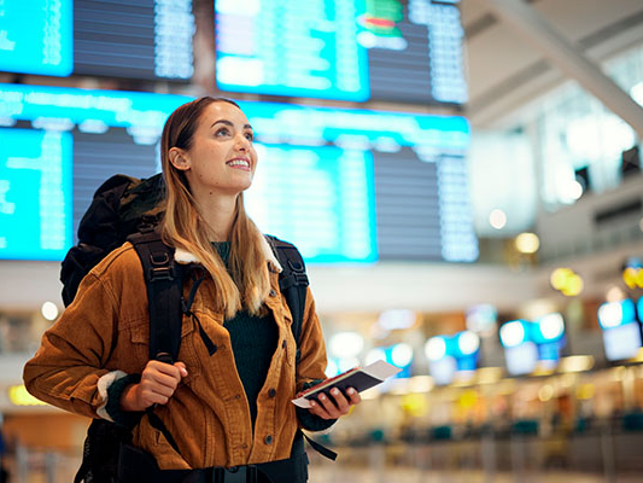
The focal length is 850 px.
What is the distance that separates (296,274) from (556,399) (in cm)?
2109

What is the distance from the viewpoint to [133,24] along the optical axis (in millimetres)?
5856

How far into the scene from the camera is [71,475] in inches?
493

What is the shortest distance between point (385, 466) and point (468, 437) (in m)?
3.05

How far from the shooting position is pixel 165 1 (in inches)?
243

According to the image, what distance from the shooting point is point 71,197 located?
5.98m

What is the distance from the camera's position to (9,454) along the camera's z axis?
17.5m

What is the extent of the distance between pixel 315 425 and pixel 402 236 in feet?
16.7

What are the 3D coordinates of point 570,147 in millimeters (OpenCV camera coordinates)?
(7114, -2677, 24385)

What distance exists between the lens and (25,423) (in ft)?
93.6

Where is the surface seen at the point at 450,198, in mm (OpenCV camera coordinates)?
(1114, -370, 7342)

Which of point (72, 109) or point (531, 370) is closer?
point (72, 109)

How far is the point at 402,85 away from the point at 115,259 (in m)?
5.09

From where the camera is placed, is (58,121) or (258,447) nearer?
(258,447)

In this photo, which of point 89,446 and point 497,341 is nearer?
point 89,446

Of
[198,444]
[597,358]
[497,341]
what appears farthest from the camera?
[497,341]

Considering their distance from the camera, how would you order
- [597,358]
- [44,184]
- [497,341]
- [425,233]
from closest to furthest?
[44,184] < [425,233] < [597,358] < [497,341]

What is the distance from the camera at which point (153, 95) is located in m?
5.96

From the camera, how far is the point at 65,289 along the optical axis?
7.36ft

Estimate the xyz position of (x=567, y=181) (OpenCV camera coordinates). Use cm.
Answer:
(715, -174, 2476)

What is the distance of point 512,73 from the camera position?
20416mm

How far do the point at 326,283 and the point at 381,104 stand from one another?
4.03m

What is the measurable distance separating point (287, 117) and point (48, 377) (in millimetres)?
4737
